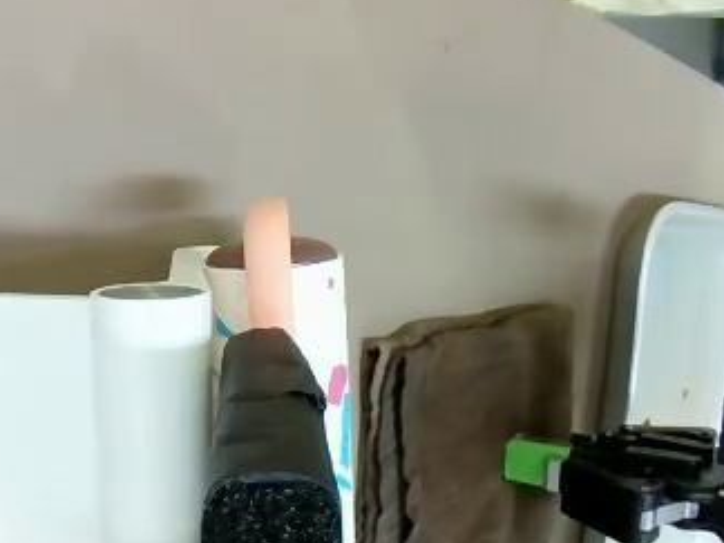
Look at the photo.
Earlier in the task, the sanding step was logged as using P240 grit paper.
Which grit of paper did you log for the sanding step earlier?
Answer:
The sanding step was logged with P240 grit paper.
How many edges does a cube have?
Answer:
A cube has twelve edges.
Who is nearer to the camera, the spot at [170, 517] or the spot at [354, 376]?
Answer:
The spot at [170, 517]
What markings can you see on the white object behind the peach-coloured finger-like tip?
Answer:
It has pink and blue patches of colour on a white background.
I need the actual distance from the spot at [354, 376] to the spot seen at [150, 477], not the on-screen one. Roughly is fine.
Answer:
0.18 meters
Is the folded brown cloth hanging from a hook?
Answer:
No
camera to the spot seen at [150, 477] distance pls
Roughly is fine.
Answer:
0.16 meters
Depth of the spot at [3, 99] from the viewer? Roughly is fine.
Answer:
0.22 meters
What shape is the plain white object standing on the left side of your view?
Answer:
A cylinder
